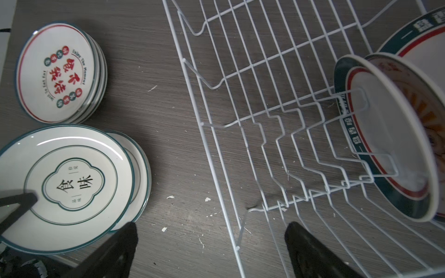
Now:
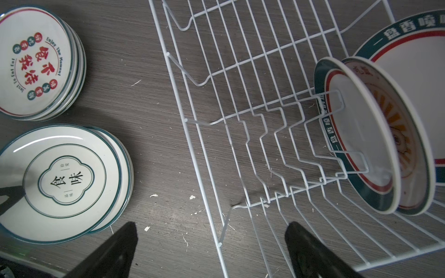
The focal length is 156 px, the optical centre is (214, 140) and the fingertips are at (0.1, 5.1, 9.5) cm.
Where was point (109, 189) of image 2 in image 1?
[120, 194]
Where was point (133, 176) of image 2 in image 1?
[150, 178]
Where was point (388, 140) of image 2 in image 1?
[422, 140]
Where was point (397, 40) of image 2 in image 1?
[430, 32]
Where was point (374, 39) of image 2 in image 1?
[402, 33]
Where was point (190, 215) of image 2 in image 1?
[205, 217]
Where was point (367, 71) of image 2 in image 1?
[395, 67]
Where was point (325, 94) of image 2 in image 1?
[347, 93]
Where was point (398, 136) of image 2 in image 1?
[433, 136]
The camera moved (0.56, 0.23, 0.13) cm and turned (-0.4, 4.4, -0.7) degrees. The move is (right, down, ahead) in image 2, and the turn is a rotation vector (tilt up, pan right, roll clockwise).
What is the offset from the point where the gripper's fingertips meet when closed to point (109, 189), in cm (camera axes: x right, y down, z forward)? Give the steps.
Match in image 1: (120, 194)
Lens distortion: small
Corrected for the turn = (120, 194) rotated by (0.4, -4.4, 0.7) degrees = (102, 194)
Shift in x = 102 - 109 = -7 px, too small to triangulate
Depth ~ 27.7 cm
Right of the camera ~ -18.6 cm
Down from the camera ~ 8.2 cm
From the fingertips = (right, down, depth) - fingertips = (-18.6, 8.2, 27.7) - (0.1, 5.1, 9.5) = (-18.7, 3.1, 18.2) cm
Would closing now pinch that exact spot? no
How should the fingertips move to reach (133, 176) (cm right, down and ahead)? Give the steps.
Match in image 1: (150, 178)
Lens distortion: small
Corrected for the turn = (150, 178) rotated by (0.4, -4.4, 0.7) degrees = (135, 177)
Shift in x = 135 - 133 = 2 px, too small to triangulate
Depth ~ 29.2 cm
Right of the camera ~ -15.2 cm
Down from the camera ~ 6.4 cm
From the fingertips = (right, down, depth) - fingertips = (-15.2, 6.4, 29.2) - (0.1, 5.1, 9.5) = (-15.3, 1.3, 19.7) cm
Would closing now pinch that exact spot? no
